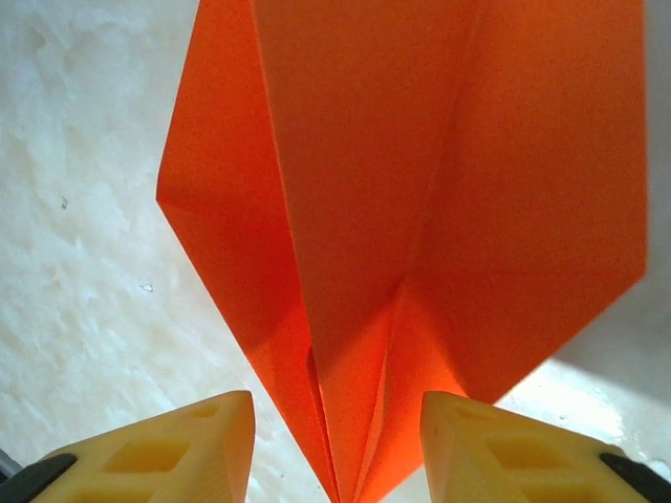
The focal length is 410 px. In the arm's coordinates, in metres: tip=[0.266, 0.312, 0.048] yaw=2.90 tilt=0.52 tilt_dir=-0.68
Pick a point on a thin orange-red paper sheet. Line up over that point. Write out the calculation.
Thin orange-red paper sheet: at (490, 131)
Where the gripper would land: (394, 345)
Offset right in the picture ≈ 0.024 m
Offset up in the picture ≈ 0.062 m
Picture right, in the arm's axes = (cos(yaw), sin(yaw)) = (cos(2.90), sin(2.90)) = (-0.971, 0.239)
Picture up, in the arm's axes = (-sin(yaw), cos(yaw)) = (-0.239, -0.971)
Move = offset right * picture right + offset up * picture up = 0.024 * (-0.971, 0.239) + 0.062 * (-0.239, -0.971) = (-0.038, -0.054) m
Goal = tip + move = (0.266, 0.312) + (-0.038, -0.054) = (0.228, 0.258) m
Length of the move = sqrt((-0.038)^2 + (-0.054)^2) = 0.066 m
Lined up before the move (within 0.02 m)? 0.066 >= 0.02, so no
